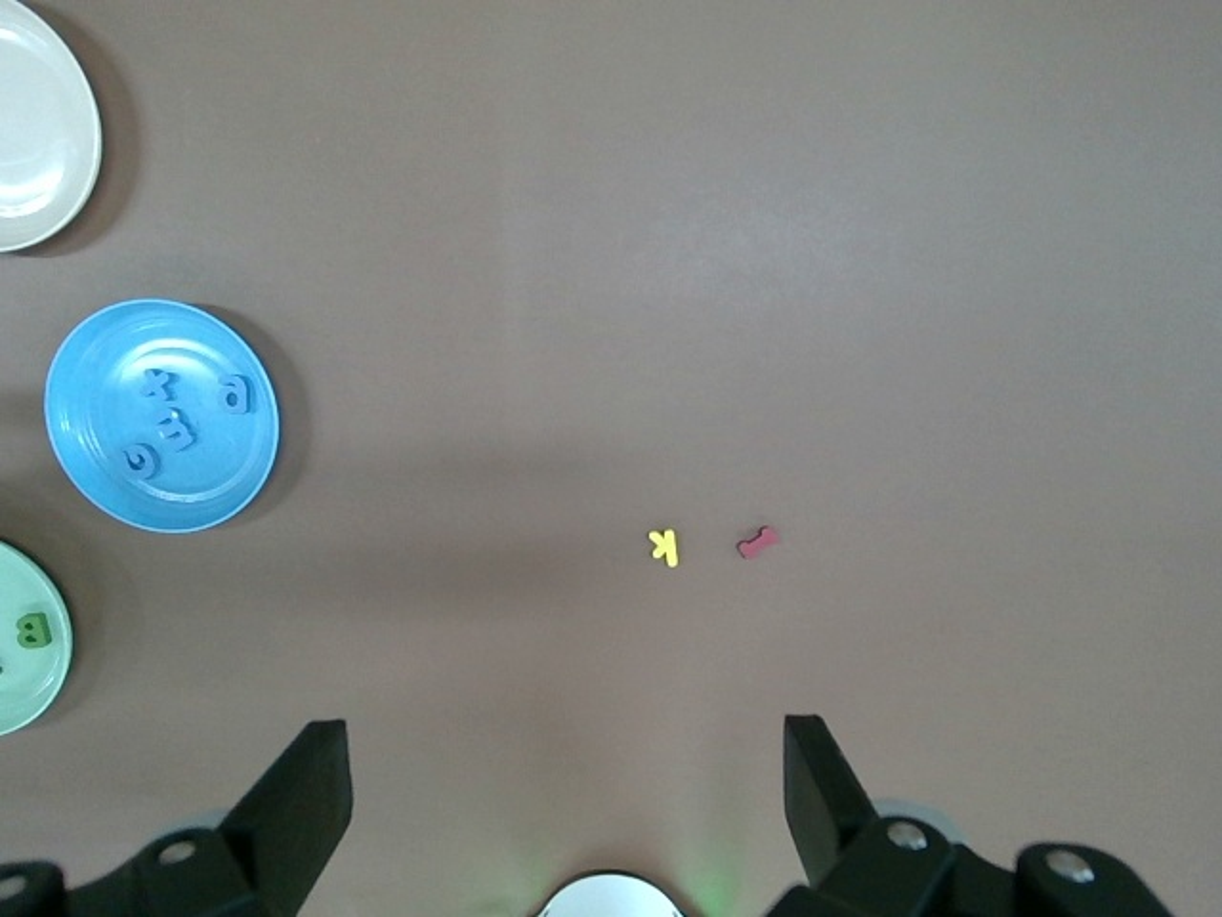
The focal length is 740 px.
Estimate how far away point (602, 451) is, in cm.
64.2
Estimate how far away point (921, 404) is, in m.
0.629
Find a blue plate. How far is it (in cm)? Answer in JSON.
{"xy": [96, 383], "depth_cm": 62.7}
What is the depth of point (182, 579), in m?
0.670
